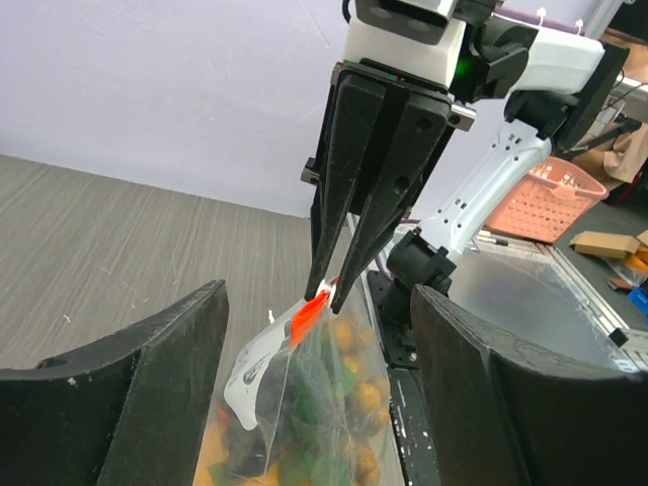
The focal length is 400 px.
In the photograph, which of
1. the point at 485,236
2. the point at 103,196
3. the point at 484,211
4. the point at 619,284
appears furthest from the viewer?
the point at 619,284

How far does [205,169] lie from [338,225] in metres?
0.63

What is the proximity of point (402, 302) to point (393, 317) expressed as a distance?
0.03 metres

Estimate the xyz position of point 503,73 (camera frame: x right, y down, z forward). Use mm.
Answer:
(133, -127, 291)

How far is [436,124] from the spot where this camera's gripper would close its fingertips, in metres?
0.10

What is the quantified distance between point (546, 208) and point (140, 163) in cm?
90.4

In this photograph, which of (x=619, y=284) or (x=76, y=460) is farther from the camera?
(x=619, y=284)

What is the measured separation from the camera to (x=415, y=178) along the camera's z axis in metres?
0.21

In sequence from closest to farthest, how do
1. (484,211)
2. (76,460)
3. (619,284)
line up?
(76,460), (484,211), (619,284)

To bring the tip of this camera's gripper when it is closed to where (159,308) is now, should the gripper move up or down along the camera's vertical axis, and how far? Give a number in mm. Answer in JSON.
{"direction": "down", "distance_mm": 66}

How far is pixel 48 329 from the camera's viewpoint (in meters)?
0.44

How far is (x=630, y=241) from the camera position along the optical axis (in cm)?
306.6

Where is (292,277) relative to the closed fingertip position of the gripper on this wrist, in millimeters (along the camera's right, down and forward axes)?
(-49, 37, 488)

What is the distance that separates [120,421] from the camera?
0.234 feet

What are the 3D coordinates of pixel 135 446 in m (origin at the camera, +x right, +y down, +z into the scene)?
(-0.037, 0.039, 0.077)

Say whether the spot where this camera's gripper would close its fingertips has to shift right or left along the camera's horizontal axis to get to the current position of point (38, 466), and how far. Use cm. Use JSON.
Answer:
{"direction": "left", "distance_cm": 3.8}

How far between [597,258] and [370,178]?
3556mm

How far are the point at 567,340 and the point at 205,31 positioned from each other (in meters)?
0.82

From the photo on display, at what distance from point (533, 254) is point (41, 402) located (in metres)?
1.05

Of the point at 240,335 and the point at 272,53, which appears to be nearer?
the point at 240,335

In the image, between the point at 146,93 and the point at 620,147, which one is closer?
the point at 146,93

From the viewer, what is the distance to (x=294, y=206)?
0.85 m

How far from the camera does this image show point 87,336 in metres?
0.45

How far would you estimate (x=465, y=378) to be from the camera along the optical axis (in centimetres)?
9.4

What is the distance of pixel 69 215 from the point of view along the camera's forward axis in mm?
603

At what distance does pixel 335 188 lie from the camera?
216mm

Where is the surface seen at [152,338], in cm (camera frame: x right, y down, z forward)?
(-3.9, 2.1, 8.9)
